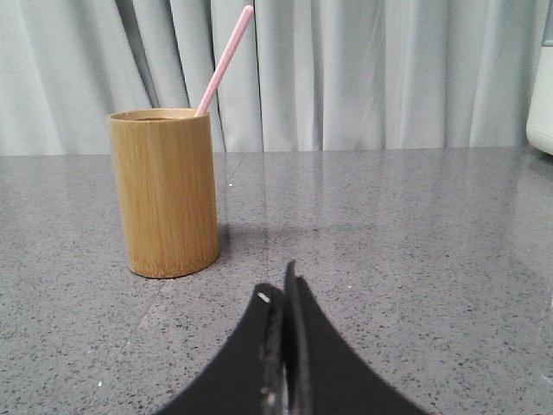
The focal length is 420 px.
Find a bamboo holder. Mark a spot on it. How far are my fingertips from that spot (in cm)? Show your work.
Where the fingertips would meet: at (284, 314), depth ≈ 11.7 cm
Bamboo holder: at (166, 193), depth ≈ 33.1 cm
Ahead = object depth - fingertip depth = 33.1 - 11.7 = 21.4 cm
Right of the fingertips ≈ -8.6 cm
Down from the fingertips ≈ -3.5 cm
Straight-line distance = sqrt(ahead^2 + right^2 + down^2) = sqrt(21.4^2 + (-8.6)^2 + (-3.5)^2) = 23.3 cm
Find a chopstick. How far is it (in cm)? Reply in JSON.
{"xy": [226, 58], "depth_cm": 33.6}
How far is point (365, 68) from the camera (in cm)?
73.4
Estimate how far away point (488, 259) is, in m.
0.36
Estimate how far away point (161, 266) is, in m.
0.35
